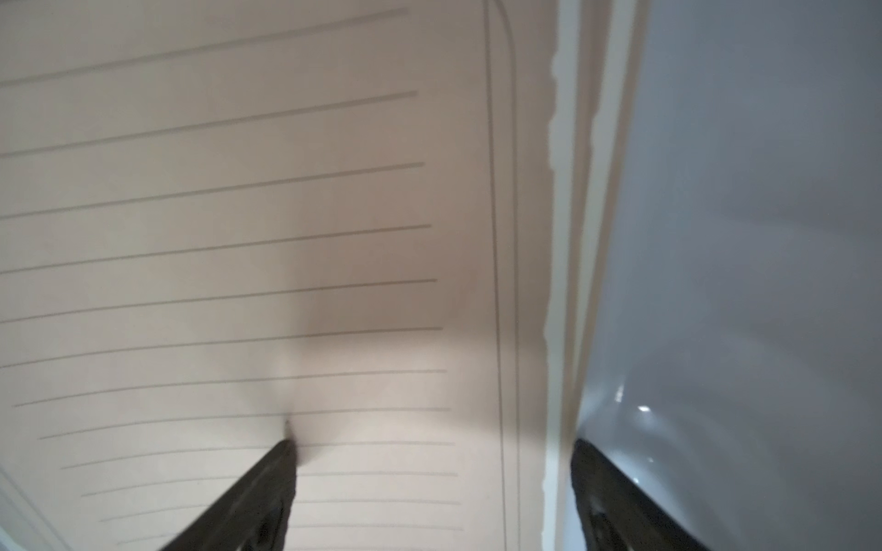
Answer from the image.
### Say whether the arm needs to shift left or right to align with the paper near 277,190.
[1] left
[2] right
[1]

